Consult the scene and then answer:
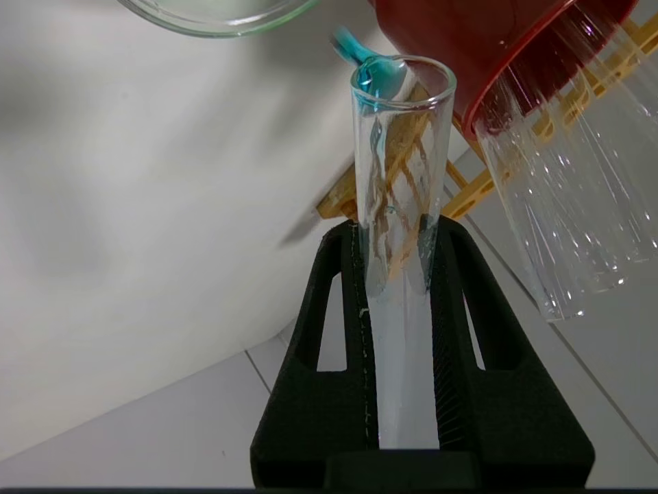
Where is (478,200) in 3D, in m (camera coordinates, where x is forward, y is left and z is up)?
(0.331, -0.113, 0.035)

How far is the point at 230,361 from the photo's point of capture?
0.713 metres

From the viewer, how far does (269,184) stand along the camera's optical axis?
31.8 cm

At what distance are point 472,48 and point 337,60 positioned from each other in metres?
0.112

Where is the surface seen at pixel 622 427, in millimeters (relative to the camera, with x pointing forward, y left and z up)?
(461, -321, -197)

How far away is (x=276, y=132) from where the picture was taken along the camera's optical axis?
269 mm

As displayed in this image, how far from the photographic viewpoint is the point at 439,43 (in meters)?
0.158

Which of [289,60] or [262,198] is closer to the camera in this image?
[289,60]

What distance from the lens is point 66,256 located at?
9.96 inches

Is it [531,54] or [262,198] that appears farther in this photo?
[262,198]

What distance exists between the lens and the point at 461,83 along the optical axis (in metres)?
0.155

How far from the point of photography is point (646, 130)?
40.9 cm

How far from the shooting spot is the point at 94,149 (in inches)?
7.85

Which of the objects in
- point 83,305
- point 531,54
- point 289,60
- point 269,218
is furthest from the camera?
point 269,218

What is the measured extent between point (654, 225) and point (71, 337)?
0.523m

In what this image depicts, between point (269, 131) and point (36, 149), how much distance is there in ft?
0.387

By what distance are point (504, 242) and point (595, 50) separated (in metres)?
0.357

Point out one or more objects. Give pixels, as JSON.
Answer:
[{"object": "container", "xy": [218, 18]}]
